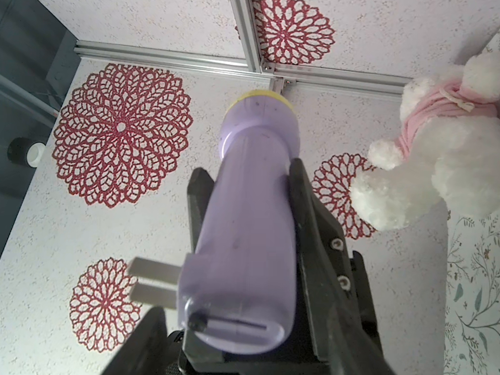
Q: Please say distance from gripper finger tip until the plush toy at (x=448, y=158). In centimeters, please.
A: 33.1 centimeters
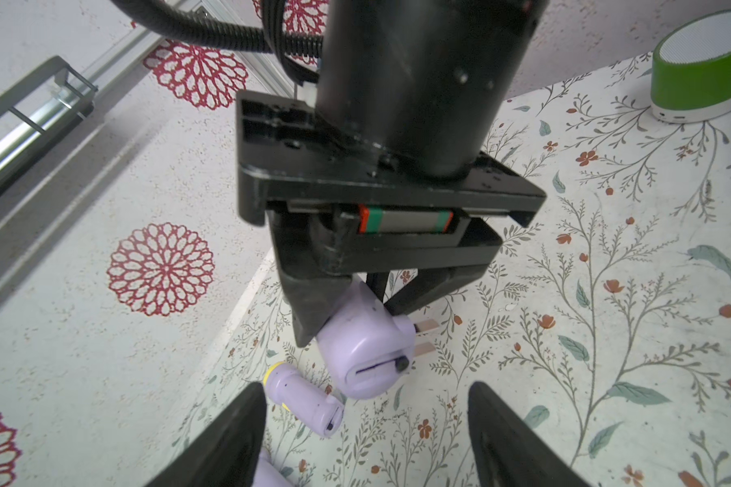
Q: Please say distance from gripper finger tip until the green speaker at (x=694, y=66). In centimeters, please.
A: 34.3 centimeters
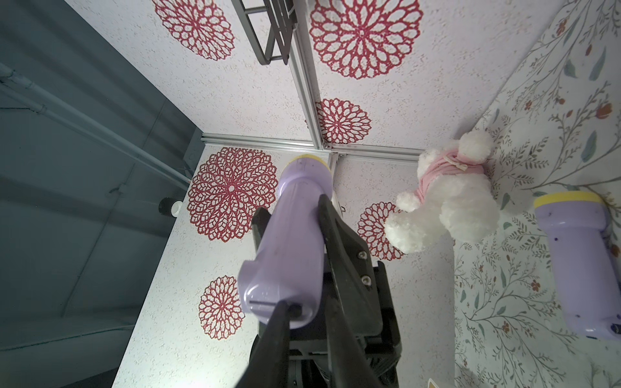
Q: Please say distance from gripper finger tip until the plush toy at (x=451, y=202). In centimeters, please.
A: 33.0 centimeters
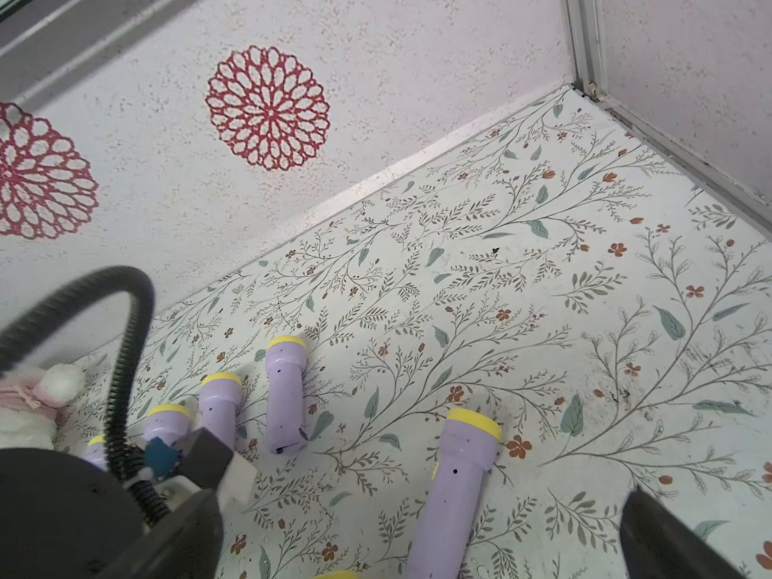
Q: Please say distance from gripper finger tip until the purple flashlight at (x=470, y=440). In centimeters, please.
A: 22.4 centimeters
